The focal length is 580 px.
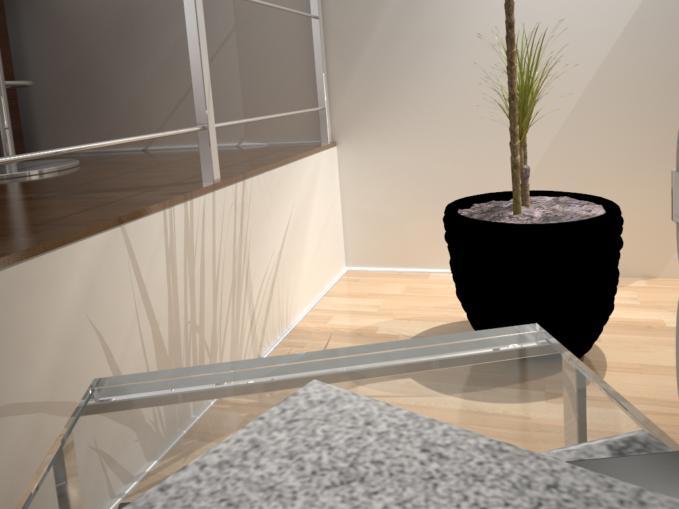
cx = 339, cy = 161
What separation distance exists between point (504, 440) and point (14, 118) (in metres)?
2.37

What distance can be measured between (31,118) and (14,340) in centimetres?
188

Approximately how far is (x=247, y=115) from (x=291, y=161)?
1.73 ft

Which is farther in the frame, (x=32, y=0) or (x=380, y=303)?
(x=32, y=0)

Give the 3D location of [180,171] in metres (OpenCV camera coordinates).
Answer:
(-0.40, 0.02, 1.47)

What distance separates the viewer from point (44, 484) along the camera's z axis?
36 centimetres

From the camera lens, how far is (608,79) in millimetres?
1690

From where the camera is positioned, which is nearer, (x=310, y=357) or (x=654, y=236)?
(x=310, y=357)

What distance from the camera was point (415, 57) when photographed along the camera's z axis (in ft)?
6.08

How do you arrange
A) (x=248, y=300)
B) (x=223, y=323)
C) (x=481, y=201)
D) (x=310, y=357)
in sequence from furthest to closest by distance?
1. (x=481, y=201)
2. (x=248, y=300)
3. (x=223, y=323)
4. (x=310, y=357)

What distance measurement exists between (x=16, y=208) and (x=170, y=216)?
0.30 meters

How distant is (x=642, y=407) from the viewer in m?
1.08

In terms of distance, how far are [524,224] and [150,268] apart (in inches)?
27.8

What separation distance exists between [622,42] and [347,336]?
1.13 meters

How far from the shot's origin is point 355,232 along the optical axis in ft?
6.57

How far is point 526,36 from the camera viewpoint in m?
1.74

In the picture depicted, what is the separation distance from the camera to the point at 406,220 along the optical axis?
1940 millimetres

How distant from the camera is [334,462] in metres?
0.21

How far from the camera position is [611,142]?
1712mm

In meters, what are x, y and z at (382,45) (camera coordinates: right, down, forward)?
(0.14, -0.38, 1.88)

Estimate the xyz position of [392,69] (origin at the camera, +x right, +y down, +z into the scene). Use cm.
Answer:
(17, -30, 188)

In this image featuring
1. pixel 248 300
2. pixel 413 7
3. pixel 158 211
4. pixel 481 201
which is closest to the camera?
pixel 158 211

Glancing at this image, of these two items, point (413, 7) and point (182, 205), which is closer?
point (182, 205)
